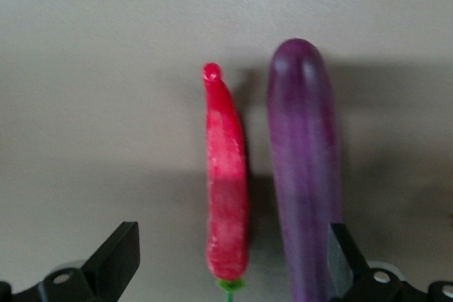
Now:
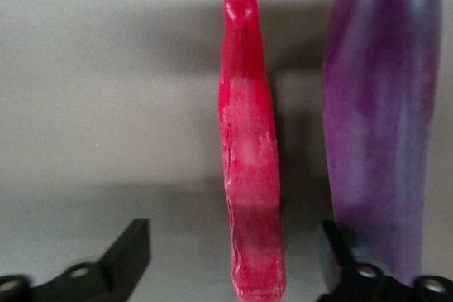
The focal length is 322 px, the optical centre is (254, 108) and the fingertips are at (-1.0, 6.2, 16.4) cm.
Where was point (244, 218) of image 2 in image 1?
[218, 210]
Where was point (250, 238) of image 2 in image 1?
[221, 225]
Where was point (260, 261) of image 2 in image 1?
[227, 243]
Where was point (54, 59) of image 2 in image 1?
[110, 90]
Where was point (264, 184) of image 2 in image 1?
[234, 186]
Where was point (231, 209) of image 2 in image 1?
[210, 203]
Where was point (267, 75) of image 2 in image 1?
[236, 111]
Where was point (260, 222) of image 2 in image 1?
[229, 214]
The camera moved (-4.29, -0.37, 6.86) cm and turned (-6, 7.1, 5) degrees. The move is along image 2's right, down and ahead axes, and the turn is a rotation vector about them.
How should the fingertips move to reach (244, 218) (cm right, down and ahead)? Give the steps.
Match in image 1: (218, 210)
Lens distortion: small
Corrected for the turn = (218, 210) rotated by (6, -7.1, -5) degrees = (186, 180)
Disparity in x = 186 - 244 = -58 px
Pixels from centre = 186 - 254 = -68 px
Depth = (focal length * move right - pixels from centre * move ahead) / disparity = (322 * (-4.29) - (-68) * 6.86) / (-58) = (-1381.38 - (-466.48)) / (-58) = -914.9 / (-58) = 15.8 cm
Right of the camera = (x - centre x) * depth / focal length = (244 - 254) * 15.8 / 322 = -0.5 cm
Down from the camera = (y - centre y) * depth / focal length = (218 - 108) * 15.8 / 322 = 5.4 cm
From the fingertips = (right, down, depth) - fingertips = (-0.5, 5.4, 15.8) - (-1.0, 6.2, 16.4) = (0.5, -0.8, -0.6) cm
Would the fingertips close on that exact spot? yes
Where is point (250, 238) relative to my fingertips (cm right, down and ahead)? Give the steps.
Match in image 1: (221, 225)
Lens distortion: small
Corrected for the turn = (221, 225) rotated by (6, -7.1, -5) degrees = (191, 194)
Disparity in x = 191 - 250 = -59 px
Pixels from centre = 191 - 254 = -63 px
Depth = (focal length * move right - pixels from centre * move ahead) / disparity = (322 * (-4.29) - (-63) * 6.86) / (-59) = (-1381.38 - (-432.18)) / (-59) = -949.2 / (-59) = 16.1 cm
Right of the camera = (x - centre x) * depth / focal length = (250 - 254) * 16.1 / 322 = -0.2 cm
Down from the camera = (y - centre y) * depth / focal length = (238 - 108) * 16.1 / 322 = 6.5 cm
From the fingertips = (right, down, depth) - fingertips = (-0.2, 6.5, 16.1) - (-1.0, 6.2, 16.4) = (0.8, 0.3, -0.3) cm
Would the fingertips close on that exact spot? yes
